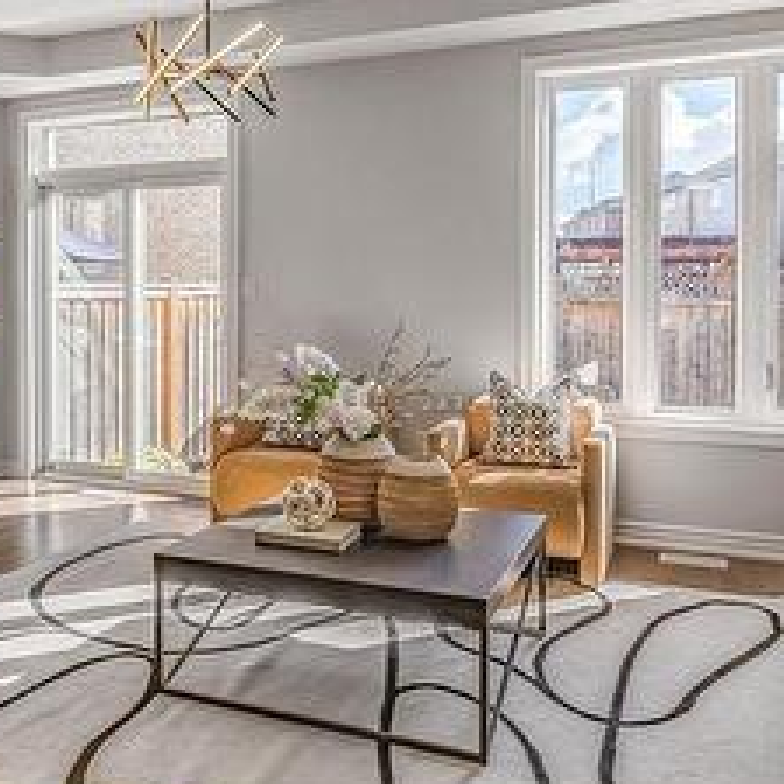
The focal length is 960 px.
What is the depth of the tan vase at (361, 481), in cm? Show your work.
Edge pixels: (369, 438), (369, 526)
True size ≈ 28.6 cm
Size in the image = 526 - 438 = 88 px
Depth = focal length · true size / size in the image = 960 · 28.6 / 88 = 312.0 cm
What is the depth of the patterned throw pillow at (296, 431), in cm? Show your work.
Edge pixels: (262, 431), (323, 438)
True size ≈ 30.0 cm
Size in the image = √((323 - 262)² + (438 - 431)²) = 61 px
Depth = focal length · true size / size in the image = 960 · 30.0 / 61 = 472.1 cm
